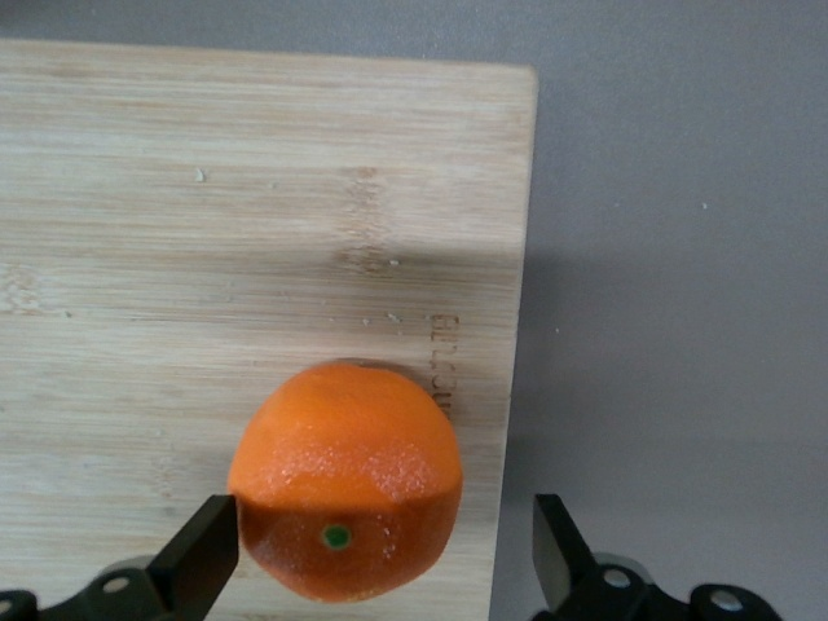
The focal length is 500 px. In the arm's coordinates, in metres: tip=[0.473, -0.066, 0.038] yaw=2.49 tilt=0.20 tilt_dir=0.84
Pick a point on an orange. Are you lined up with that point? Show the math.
Orange: at (346, 481)
Going straight down, the gripper lands at: (386, 505)
Gap right in the picture ≈ -0.009 m
Gap up in the picture ≈ 0.025 m
Picture right, in the arm's axes = (cos(yaw), sin(yaw)) = (cos(2.49), sin(2.49)) = (-0.795, 0.606)
Picture up, in the arm's axes = (-sin(yaw), cos(yaw)) = (-0.606, -0.795)
Move = gap right × picture right + gap up × picture up = -0.009 × (-0.795, 0.606) + 0.025 × (-0.606, -0.795) = (-0.008, -0.025) m
New position = tip + move = (0.473, -0.066) + (-0.008, -0.025) = (0.465, -0.091) m
Length of the move = √((-0.008)² + (-0.025)²) = 0.026 m
Lined up (within 0.02 m)? 0.026 ≥ 0.02, so no
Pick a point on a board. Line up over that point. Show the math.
Board: at (228, 220)
Going straight down, the gripper lands at: (386, 505)
Gap right in the picture ≈ -0.054 m
Gap up in the picture ≈ 0.090 m
Picture right, in the arm's axes = (cos(yaw), sin(yaw)) = (cos(2.49), sin(2.49)) = (-0.795, 0.606)
Picture up, in the arm's axes = (-sin(yaw), cos(yaw)) = (-0.606, -0.795)
Move = gap right × picture right + gap up × picture up = -0.054 × (-0.795, 0.606) + 0.090 × (-0.606, -0.795) = (-0.012, -0.104) m
New position = tip + move = (0.473, -0.066) + (-0.012, -0.104) = (0.461, -0.170) m
Length of the move = √((-0.012)² + (-0.104)²) = 0.105 m
Lined up already (within 0.02 m)? 0.105 ≥ 0.02, so no
